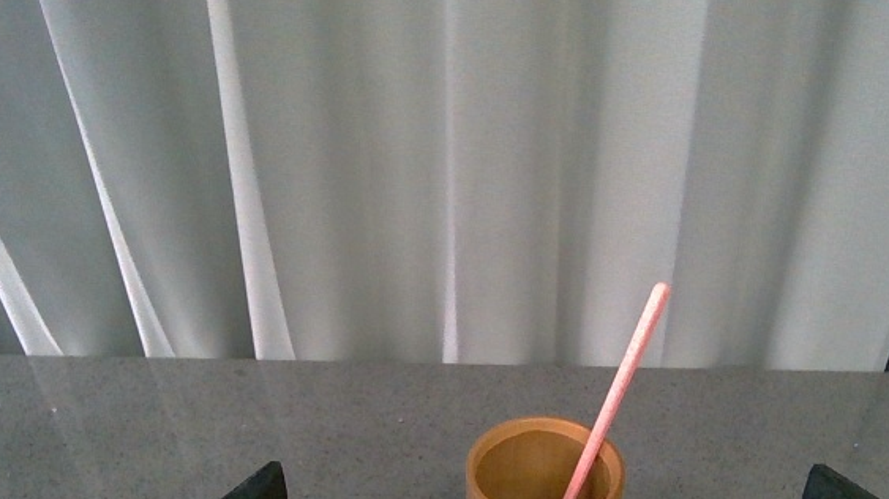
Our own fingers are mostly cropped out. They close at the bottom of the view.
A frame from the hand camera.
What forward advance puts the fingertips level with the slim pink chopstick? 0.203m
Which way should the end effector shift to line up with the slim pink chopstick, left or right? right
